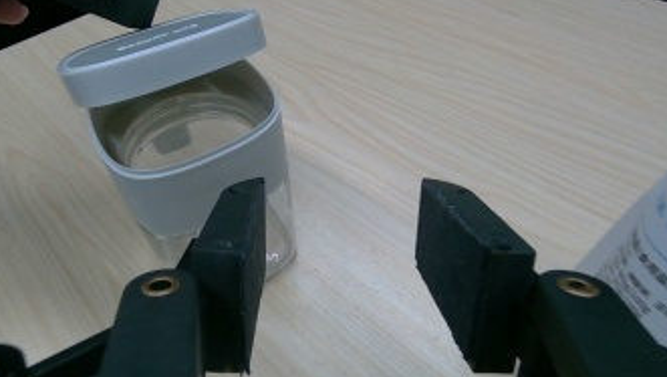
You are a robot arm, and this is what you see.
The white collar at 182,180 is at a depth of 15.5 cm.
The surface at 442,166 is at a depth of 29.6 cm.
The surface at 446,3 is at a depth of 44.4 cm.
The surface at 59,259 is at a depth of 24.5 cm.
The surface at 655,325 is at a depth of 11.5 cm.
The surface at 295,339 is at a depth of 21.7 cm.
